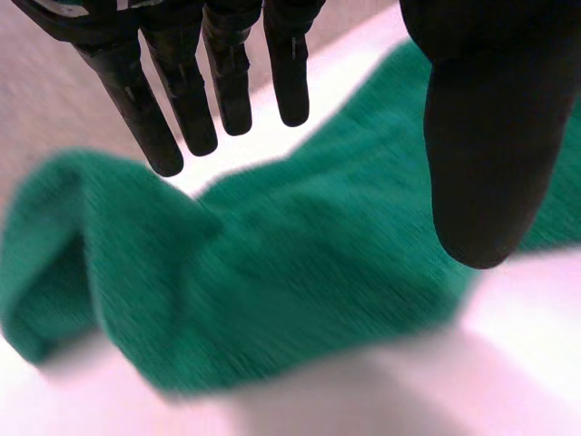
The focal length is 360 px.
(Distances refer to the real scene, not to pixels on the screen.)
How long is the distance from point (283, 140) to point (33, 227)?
27.0 centimetres

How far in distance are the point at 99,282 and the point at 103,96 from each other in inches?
21.01

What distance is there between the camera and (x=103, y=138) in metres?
0.602

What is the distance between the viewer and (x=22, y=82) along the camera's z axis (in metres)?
0.527

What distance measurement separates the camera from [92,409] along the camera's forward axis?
0.203 metres

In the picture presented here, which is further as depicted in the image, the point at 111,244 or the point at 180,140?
the point at 180,140

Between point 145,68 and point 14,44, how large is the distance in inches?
7.06

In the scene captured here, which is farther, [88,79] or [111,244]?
[88,79]

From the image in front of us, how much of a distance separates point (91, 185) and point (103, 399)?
0.428 ft

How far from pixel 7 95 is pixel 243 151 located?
38.3 cm

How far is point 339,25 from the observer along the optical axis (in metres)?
0.804

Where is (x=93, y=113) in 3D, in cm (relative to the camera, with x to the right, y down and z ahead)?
(-32.8, -17.9, 58.5)

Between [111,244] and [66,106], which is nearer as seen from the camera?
[111,244]

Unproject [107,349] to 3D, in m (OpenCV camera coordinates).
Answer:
(-0.125, 0.087, 0.240)

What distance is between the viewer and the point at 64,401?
8.49 inches

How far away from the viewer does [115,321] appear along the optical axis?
0.165 metres

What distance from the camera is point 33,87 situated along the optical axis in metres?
0.535

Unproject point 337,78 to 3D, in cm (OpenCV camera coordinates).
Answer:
(6.7, -20.8, 51.8)

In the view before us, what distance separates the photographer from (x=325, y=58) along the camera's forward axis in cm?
68.4

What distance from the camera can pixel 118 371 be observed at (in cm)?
22.1

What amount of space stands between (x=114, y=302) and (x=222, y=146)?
35.7cm
